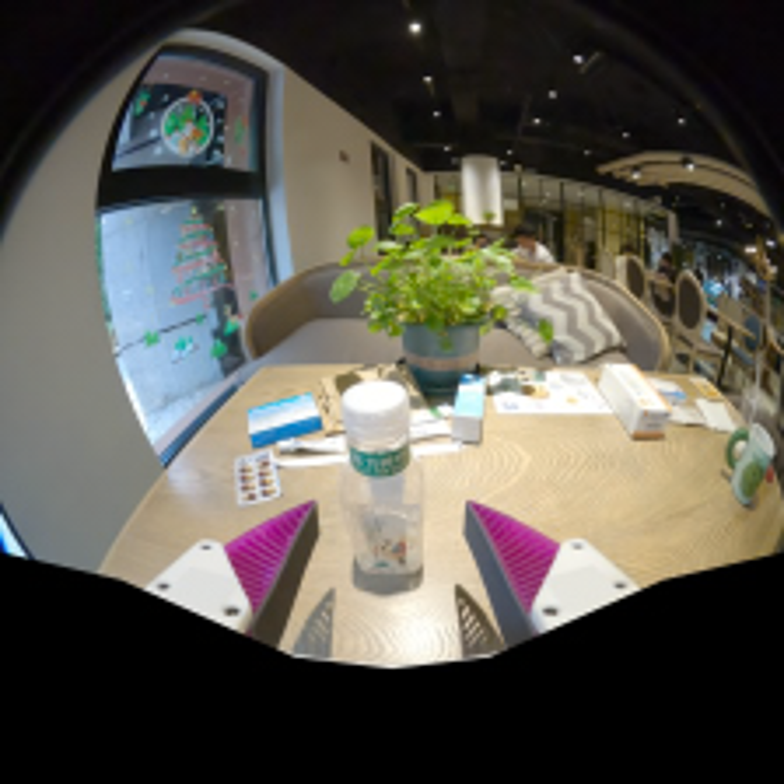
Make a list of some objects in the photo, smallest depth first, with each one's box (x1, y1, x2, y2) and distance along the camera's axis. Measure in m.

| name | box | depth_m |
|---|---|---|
| clear plastic bottle | [340, 382, 424, 574] | 0.184 |
| white box | [598, 364, 672, 441] | 0.320 |
| pill blister pack | [234, 452, 284, 508] | 0.336 |
| blue and white box | [452, 374, 486, 444] | 0.387 |
| blue and white box | [248, 392, 322, 448] | 0.402 |
| potted green plant | [329, 200, 536, 392] | 0.403 |
| white paper sheet | [494, 371, 612, 413] | 0.473 |
| chevron patterned pillow | [518, 273, 626, 364] | 1.051 |
| beige sofa | [245, 262, 668, 374] | 1.345 |
| round back chair | [626, 256, 648, 301] | 1.989 |
| white pendant lamp | [462, 154, 504, 228] | 3.908 |

